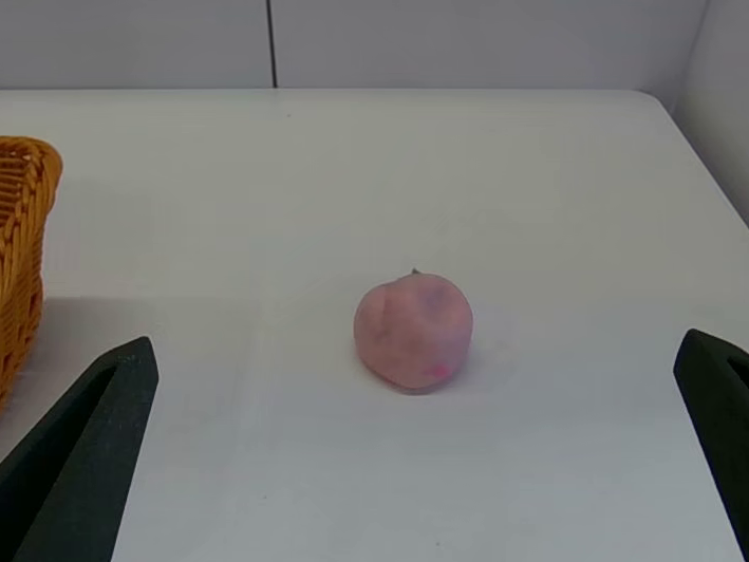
Is the width of the peach above 10 centimeters? (yes/no)
If something is missing from the image, reply 'None'.
No
